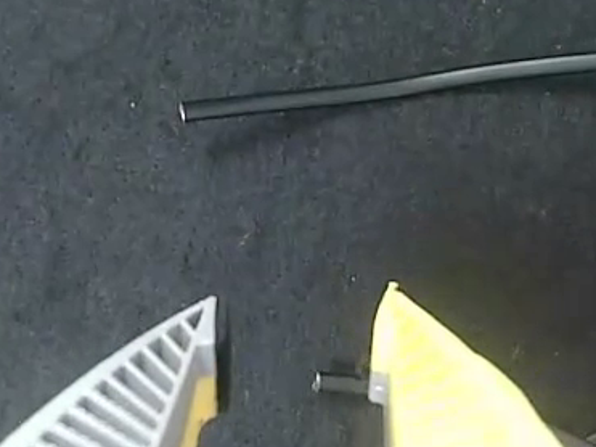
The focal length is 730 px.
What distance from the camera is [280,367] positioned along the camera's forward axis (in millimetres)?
193

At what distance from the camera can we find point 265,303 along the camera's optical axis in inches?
7.60

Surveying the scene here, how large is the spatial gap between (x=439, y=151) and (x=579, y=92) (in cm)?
3.9

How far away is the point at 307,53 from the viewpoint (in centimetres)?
19.4

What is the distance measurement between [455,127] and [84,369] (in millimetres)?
117

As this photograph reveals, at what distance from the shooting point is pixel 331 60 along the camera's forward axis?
194mm

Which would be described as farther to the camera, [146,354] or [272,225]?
[272,225]

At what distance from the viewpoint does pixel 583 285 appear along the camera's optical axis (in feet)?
0.64

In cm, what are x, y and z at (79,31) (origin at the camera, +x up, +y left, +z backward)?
(5.2, 5.9, -19.5)

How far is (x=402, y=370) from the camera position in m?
0.10

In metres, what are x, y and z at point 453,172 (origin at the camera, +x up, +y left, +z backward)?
(0.013, -0.041, -0.194)

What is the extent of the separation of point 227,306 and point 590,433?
9.8cm

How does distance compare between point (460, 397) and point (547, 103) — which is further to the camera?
point (547, 103)

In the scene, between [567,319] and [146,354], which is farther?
[567,319]

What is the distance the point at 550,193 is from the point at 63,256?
0.424 ft

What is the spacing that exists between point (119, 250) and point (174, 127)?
36 millimetres

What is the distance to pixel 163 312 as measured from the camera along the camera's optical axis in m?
0.19

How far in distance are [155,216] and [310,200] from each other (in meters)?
0.04

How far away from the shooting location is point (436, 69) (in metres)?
0.19

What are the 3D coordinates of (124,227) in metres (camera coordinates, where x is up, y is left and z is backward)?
(-0.001, 0.046, -0.194)

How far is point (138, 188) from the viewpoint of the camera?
0.636 ft
